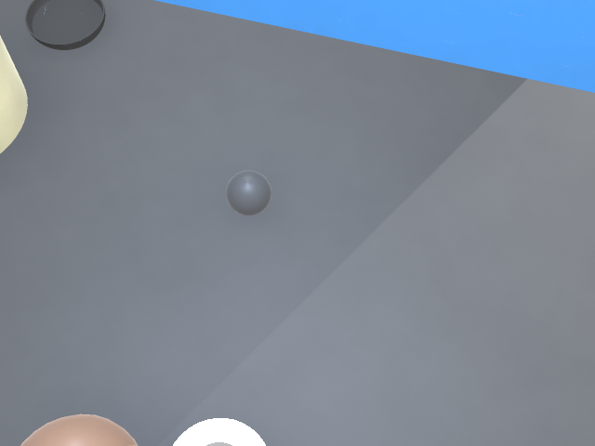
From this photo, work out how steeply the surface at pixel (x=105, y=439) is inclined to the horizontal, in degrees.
roughly 50°

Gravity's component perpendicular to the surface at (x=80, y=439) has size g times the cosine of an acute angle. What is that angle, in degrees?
roughly 36°

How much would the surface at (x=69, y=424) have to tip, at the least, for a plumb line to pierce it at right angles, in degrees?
roughly 52°

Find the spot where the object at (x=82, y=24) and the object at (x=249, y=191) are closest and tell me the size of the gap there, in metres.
roughly 0.16 m

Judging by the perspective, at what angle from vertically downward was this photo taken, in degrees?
roughly 26°

